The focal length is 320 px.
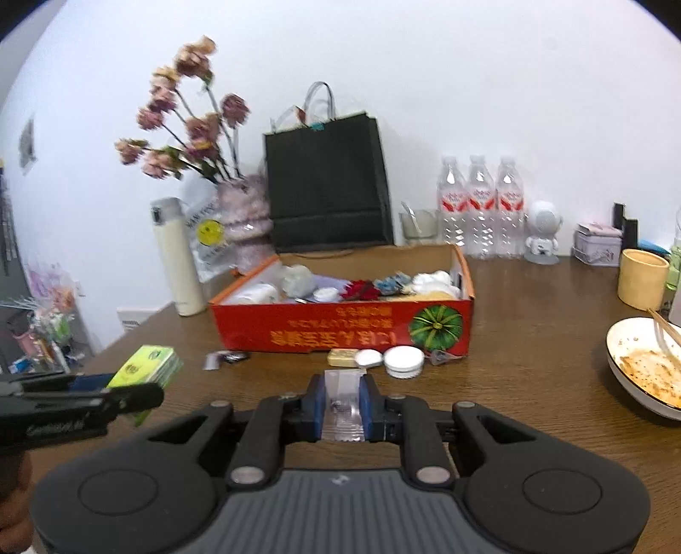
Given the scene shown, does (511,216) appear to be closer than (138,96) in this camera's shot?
Yes

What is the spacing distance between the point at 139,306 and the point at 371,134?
1140 millimetres

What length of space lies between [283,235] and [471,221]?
410mm

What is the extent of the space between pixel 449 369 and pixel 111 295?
4.843 ft

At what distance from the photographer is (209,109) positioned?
694 mm

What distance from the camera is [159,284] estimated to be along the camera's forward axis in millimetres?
1044

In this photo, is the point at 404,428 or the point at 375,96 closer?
the point at 404,428

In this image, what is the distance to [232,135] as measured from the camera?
1.981 feet

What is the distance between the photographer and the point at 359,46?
1.757 feet

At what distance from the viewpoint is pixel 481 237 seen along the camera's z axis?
0.63 meters

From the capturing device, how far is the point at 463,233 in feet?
2.09

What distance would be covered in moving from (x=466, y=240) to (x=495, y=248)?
7.0cm

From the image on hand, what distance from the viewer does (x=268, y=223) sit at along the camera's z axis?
2.336 feet

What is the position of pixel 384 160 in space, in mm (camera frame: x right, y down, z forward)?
(89, -303, 598)

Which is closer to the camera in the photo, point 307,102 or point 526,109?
point 526,109

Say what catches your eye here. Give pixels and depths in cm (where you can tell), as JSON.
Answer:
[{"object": "white flask", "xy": [175, 255], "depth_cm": 52.6}, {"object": "small clear plastic packet", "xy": [342, 405]}, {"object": "box", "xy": [340, 328], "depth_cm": 35.9}, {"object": "yellow block", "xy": [344, 356], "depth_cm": 35.3}, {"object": "white lid", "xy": [403, 360], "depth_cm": 32.2}]

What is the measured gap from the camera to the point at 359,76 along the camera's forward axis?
0.57 meters

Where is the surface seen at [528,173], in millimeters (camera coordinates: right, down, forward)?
(410, -294, 561)
